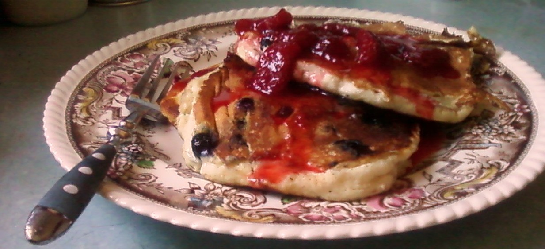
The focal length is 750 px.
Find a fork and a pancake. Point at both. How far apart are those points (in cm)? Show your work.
Fork: at (100, 159), depth ~ 33.5 cm
Pancake: at (388, 73), depth ~ 36.8 cm
Offset in the image plane ~ 14.1 cm
Depth offset = 36.8 - 33.5 = 3.3 cm
Straight-line distance = sqrt(offset in the image plane**2 + depth offset**2) = sqrt(14.1**2 + 3.3**2) = 14.5 cm
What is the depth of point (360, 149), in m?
0.341
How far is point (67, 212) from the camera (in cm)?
29.9
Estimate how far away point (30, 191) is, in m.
0.374
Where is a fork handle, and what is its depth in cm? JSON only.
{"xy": [68, 197], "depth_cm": 30.5}
